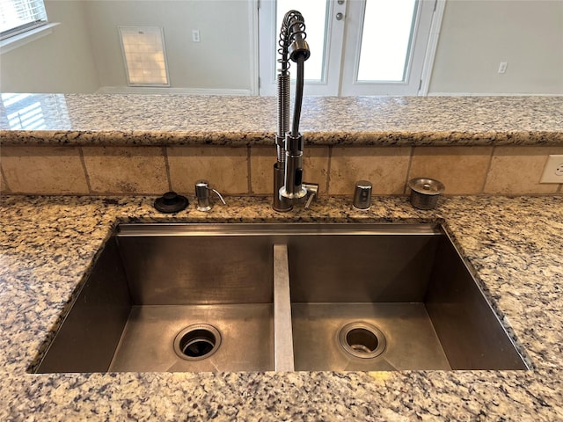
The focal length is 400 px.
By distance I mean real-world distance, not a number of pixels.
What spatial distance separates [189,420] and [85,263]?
40cm

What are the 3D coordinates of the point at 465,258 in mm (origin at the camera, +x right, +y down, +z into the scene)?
(377, 96, 813)

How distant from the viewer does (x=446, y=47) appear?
3.93 m

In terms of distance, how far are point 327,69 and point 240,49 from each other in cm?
90

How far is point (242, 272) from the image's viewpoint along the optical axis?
0.98 metres

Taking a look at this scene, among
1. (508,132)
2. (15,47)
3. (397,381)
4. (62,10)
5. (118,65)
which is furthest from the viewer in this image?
(118,65)

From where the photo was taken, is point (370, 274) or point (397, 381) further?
point (370, 274)

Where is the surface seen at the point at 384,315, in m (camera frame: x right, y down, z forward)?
(0.26, 0.26, 1.00)

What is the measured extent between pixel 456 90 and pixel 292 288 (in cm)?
394

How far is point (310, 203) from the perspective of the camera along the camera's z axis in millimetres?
959

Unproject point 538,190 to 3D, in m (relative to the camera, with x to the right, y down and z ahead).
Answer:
(0.65, -0.05, 1.01)

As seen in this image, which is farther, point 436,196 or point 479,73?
point 479,73

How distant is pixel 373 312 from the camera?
1011 mm

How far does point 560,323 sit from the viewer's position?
655mm

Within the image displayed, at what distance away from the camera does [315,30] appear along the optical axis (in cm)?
384

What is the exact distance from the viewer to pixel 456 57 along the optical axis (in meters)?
4.00

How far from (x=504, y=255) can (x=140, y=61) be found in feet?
13.6

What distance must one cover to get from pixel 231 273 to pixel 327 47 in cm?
346

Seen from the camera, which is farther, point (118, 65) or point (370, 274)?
point (118, 65)

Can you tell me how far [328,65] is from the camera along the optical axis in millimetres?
3996

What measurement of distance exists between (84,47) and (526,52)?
14.4ft

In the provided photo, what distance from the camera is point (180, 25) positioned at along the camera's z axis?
12.9 feet

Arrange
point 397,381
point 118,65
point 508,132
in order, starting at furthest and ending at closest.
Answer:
point 118,65
point 508,132
point 397,381
